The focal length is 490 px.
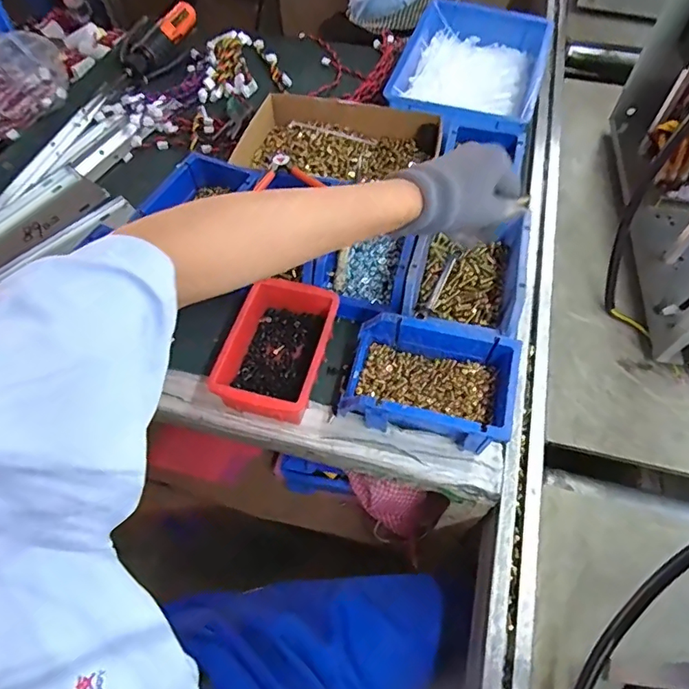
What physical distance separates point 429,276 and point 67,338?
0.42 m

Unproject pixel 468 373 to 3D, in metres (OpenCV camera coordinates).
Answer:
(0.128, 0.029, 0.504)

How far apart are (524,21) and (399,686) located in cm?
97.0

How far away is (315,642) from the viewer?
0.48 metres

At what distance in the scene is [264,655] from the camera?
0.46 metres

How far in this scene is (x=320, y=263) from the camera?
541 millimetres

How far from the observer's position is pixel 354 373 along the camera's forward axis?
49.6cm

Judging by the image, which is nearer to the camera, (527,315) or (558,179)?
(527,315)

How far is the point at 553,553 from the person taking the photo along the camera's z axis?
464mm

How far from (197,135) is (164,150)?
5.5 centimetres

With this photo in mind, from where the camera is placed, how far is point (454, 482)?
472 millimetres

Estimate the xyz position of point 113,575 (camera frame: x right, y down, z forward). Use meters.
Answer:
(-0.109, 0.109, 0.236)

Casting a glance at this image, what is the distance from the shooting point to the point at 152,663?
26.9 centimetres

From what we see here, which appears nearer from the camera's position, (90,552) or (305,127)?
(90,552)

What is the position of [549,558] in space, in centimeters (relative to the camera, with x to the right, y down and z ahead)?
(19.4, 20.2, 46.2)

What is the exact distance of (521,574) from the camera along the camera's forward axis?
459mm

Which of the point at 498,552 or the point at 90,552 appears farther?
the point at 498,552

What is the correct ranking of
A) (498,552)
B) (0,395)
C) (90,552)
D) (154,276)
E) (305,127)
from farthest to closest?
(305,127) > (498,552) > (154,276) > (90,552) > (0,395)

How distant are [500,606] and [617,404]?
0.847ft

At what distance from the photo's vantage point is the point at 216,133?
72.9 cm

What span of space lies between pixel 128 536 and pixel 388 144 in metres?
0.79

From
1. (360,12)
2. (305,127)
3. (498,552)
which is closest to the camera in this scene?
(498,552)

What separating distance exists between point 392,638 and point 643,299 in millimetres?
487
